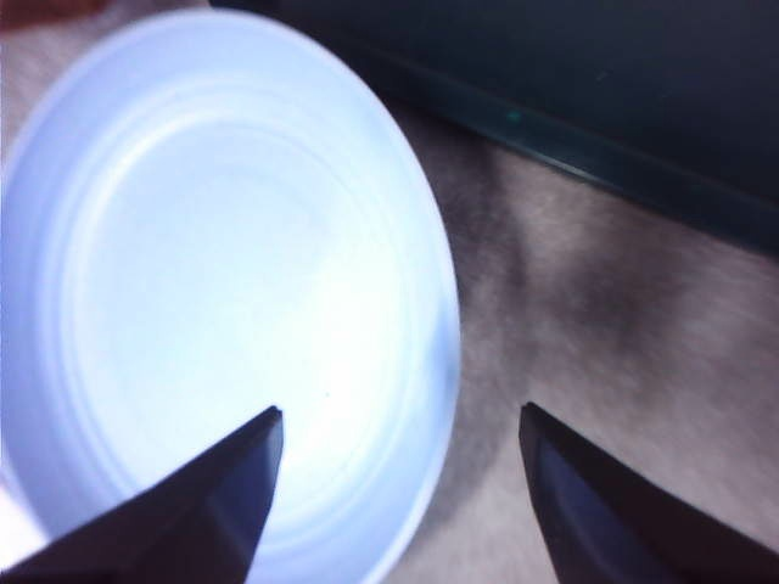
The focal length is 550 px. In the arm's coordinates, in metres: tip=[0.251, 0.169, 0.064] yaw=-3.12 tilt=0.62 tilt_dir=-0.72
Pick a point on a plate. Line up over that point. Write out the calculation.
Plate: pixel (218, 243)
Spot straight below the gripper: (447, 404)
Offset right in the image ≈ -0.089 m
Offset up in the image ≈ 0.047 m
Image right, in the arm's axes = (cos(yaw), sin(yaw)) = (cos(-3.12), sin(-3.12)) = (-1.000, -0.022)
Image up, in the arm's axes = (-sin(yaw), cos(yaw)) = (0.022, -1.000)
Move = offset right × image right + offset up × image up = -0.089 × (-1.000, -0.022) + 0.047 × (0.022, -1.000) = (0.090, -0.045) m
New position = tip + move = (0.251, 0.169) + (0.090, -0.045) = (0.341, 0.124) m
Distance to move = √(0.090² + (-0.045)²) = 0.101 m
Lined up already (within 0.02 m)? 0.101 ≥ 0.02, so no
